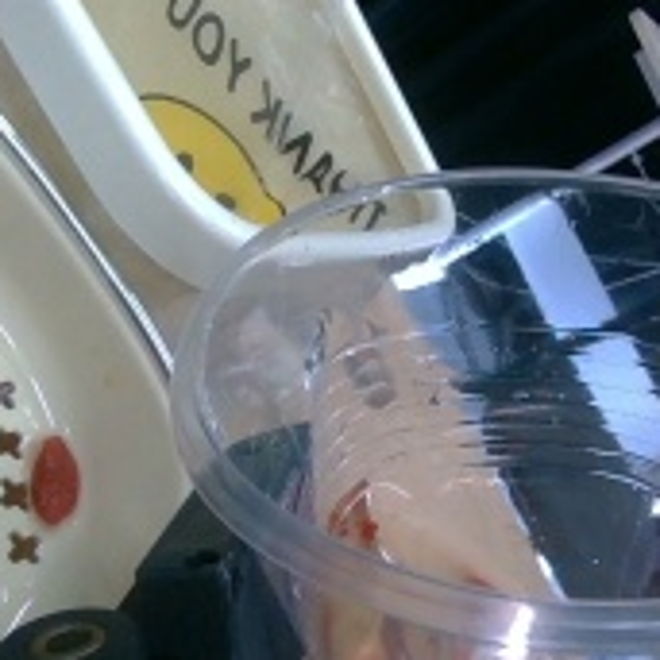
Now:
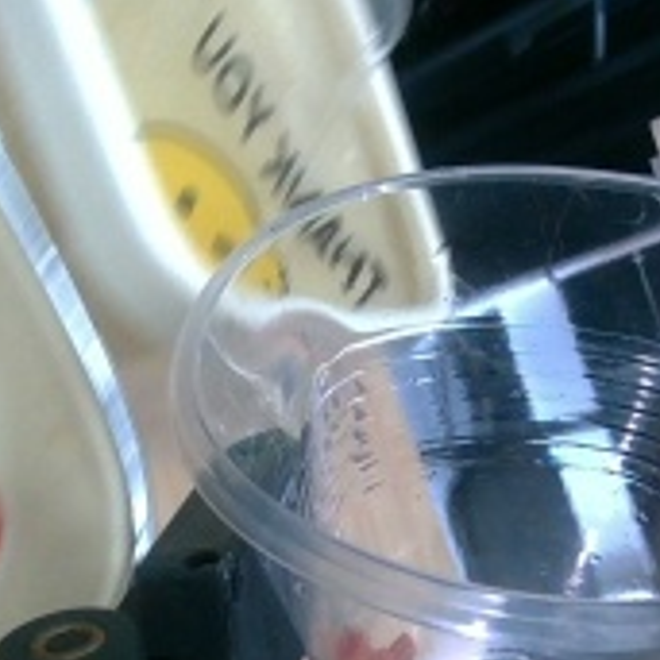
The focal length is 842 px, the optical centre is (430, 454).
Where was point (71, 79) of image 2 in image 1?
[69, 41]
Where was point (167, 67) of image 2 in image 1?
[144, 29]
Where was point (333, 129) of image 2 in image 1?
[315, 62]
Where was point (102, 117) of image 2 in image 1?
[103, 73]
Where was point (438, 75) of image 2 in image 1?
[405, 3]
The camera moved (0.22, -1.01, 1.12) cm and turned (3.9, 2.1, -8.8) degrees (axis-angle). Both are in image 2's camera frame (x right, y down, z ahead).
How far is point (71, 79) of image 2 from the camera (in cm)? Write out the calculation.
In image 1: (69, 41)
Lens distortion: small
Without the rotation = (69, 41) rotated by (-3.9, -2.1, 8.8) degrees = (107, 53)
Shift in x = 107 − 71 = 36 px
Pixels from centre = 107 − 430 = -323 px
Depth = (focal length × move right − pixels from centre × move ahead) ÷ shift = (842 × 0.22 − (-323) × 1.12) ÷ 36 = (185.24 − (-361.76)) ÷ 36 = 547 ÷ 36 = 15.2 cm
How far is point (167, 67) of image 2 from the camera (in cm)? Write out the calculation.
In image 1: (144, 29)
Lens distortion: small
Without the rotation = (144, 29) rotated by (-3.9, -2.1, 8.8) degrees = (182, 54)
Shift in x = 182 − 167 = 15 px
Pixels from centre = 182 − 430 = -248 px
Depth = (focal length × move right − pixels from centre × move ahead) ÷ shift = (842 × 0.22 − (-248) × 1.12) ÷ 15 = (185.24 − (-277.76)) ÷ 15 = 463 ÷ 15 = 30.9 cm
